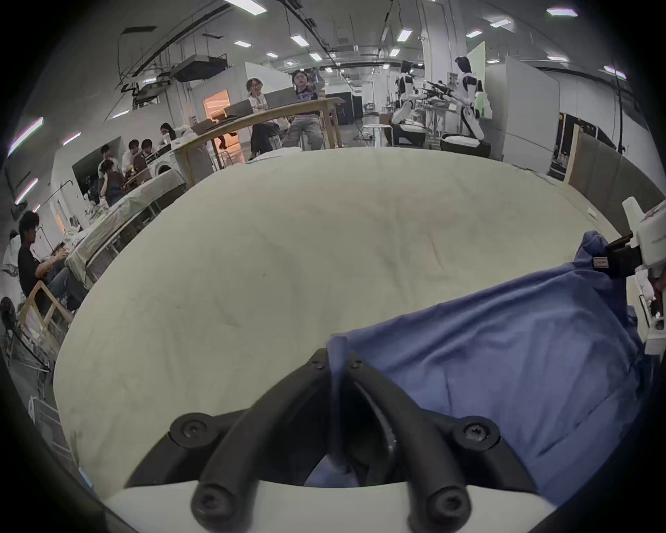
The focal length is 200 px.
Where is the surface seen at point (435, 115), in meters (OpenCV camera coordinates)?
(1.724, -2.575, 2.415)

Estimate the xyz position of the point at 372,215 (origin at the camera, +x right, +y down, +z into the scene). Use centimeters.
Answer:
(6.2, -8.2, 30.3)

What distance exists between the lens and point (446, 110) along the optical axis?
7.047ft

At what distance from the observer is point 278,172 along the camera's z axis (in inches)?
22.10

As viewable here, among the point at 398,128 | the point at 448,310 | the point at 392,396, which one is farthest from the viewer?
the point at 398,128

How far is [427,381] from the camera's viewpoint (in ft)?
0.386

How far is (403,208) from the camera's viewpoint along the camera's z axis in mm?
311

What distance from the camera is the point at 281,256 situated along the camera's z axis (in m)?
0.256

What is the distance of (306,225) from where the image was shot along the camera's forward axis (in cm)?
30.5

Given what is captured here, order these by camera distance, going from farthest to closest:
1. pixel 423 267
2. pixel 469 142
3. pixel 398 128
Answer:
pixel 398 128 → pixel 469 142 → pixel 423 267

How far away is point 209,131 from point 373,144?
9.584 feet

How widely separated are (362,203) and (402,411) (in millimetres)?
323

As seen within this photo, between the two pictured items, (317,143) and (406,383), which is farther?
(317,143)

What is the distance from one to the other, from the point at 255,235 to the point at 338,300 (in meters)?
0.189

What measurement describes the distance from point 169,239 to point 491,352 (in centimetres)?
58.9

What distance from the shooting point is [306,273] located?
228 mm

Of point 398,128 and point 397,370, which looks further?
point 398,128

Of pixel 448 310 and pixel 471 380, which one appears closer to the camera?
pixel 471 380

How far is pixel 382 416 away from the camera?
63 mm

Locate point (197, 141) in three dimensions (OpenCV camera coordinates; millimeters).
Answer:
(-1277, -1184, 1314)

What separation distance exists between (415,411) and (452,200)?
37.9 cm

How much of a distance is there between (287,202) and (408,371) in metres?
0.359

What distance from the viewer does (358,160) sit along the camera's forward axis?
0.554 m
